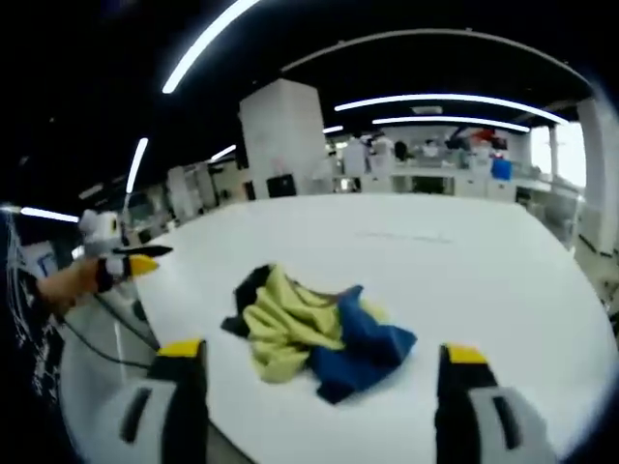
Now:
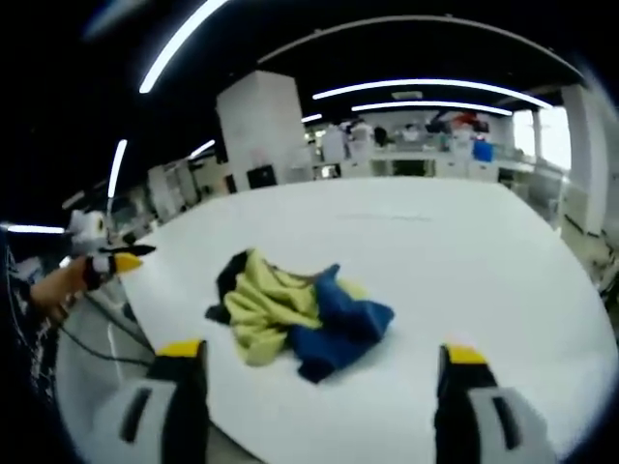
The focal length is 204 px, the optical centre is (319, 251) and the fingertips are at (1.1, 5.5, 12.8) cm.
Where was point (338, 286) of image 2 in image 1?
[362, 309]
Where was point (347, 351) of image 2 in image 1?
[368, 374]
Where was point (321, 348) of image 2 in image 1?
[342, 370]
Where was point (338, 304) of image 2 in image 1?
[363, 327]
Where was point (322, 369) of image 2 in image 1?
[341, 390]
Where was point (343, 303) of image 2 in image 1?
[368, 326]
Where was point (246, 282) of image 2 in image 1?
[267, 297]
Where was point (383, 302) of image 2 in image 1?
[407, 327]
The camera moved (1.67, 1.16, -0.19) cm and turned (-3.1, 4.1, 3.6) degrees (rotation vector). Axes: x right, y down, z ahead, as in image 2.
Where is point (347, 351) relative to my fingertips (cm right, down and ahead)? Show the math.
In image 1: (368, 374)
Lens distortion: too large to triangulate
Depth by eye ≈ 19.5 cm
Right of the camera ≈ 3.0 cm
Down from the camera ≈ 10.5 cm
Offset = (right, down, depth) − fingertips = (3.0, 10.5, 19.5) − (1.1, 5.5, 12.8) = (1.9, 5.0, 6.7) cm
Would closing now pinch that exact spot? no
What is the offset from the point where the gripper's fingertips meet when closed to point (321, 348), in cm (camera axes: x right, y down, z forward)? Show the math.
In image 1: (342, 370)
Lens distortion: too large to triangulate
Depth by eye ≈ 19.6 cm
Right of the camera ≈ 0.3 cm
Down from the camera ≈ 10.1 cm
Offset = (right, down, depth) − fingertips = (0.3, 10.1, 19.6) − (1.1, 5.5, 12.8) = (-0.8, 4.6, 6.8) cm
Would closing now pinch that exact spot? no
